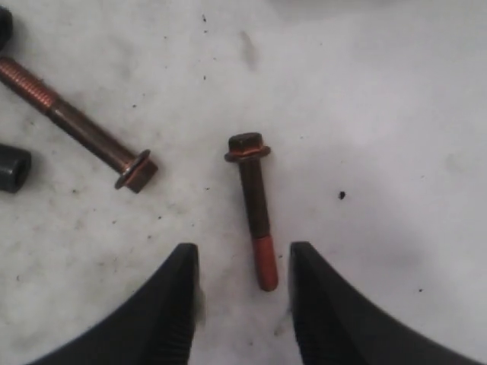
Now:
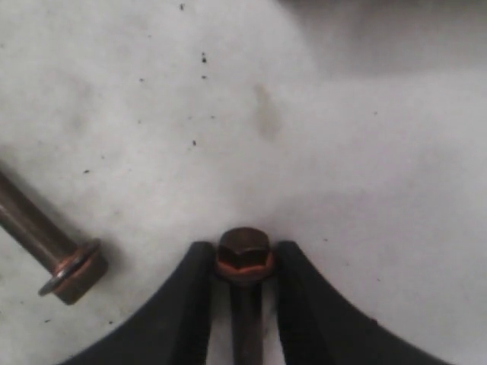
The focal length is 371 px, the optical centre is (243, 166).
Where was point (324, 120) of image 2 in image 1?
[289, 53]
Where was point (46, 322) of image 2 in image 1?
[113, 223]
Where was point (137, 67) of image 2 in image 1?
[160, 29]
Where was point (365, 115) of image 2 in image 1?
[315, 46]
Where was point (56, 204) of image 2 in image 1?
[115, 132]
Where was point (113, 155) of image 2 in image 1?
[151, 92]
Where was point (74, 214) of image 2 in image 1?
[128, 138]
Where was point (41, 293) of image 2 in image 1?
[116, 187]
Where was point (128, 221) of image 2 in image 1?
[166, 139]
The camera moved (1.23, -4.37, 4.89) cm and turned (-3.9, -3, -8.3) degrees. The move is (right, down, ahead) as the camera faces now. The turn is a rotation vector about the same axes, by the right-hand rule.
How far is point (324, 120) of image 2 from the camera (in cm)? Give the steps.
In image 1: (289, 53)
Lens distortion: small
With the camera's turn undone = (289, 53) rotated by (3.9, 3, 8.3) degrees = (328, 33)
Shift in y = 33 - 120 = -87 px
Pixels from centre = 33 - 166 = -133 px
Depth = (focal length × move down - pixels from centre × move ahead) / shift = (371 × (-4.37) - (-133) × 4.89) / (-87) = (-1621.27 - (-650.37)) / (-87) = -970.9 / (-87) = 11.2 cm
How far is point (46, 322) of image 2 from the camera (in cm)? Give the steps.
In image 1: (113, 223)
Lens distortion: small
With the camera's turn undone = (113, 223) rotated by (3.9, 3, 8.3) degrees = (130, 179)
Shift in y = 179 - 322 = -143 px
Pixels from centre = 179 - 166 = 13 px
Depth = (focal length × move down - pixels from centre × move ahead) / shift = (371 × (-4.37) - 13 × 4.89) / (-143) = (-1621.27 - 63.57) / (-143) = -1684.84 / (-143) = 11.8 cm
